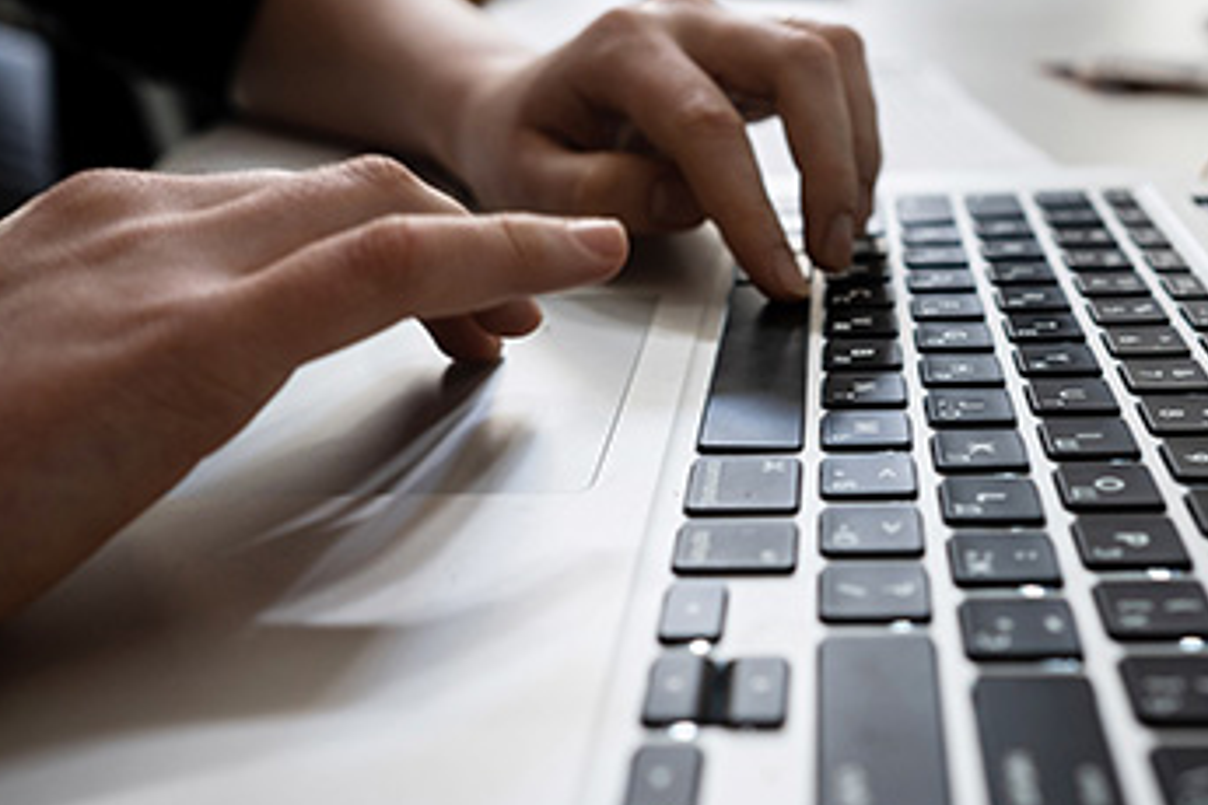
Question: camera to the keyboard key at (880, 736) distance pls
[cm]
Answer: 17.1 cm

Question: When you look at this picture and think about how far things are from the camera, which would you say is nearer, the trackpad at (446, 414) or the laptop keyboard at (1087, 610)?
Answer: the laptop keyboard

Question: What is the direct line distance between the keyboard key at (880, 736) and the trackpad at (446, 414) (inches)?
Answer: 4.3 in

